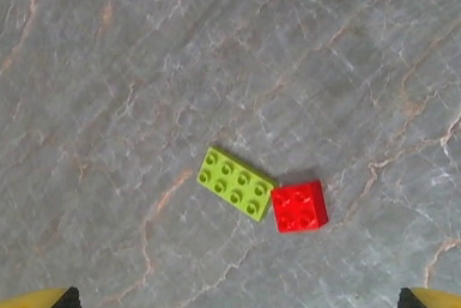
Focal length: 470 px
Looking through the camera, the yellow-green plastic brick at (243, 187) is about 36 centimetres away.
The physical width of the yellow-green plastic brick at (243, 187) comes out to 3 centimetres.
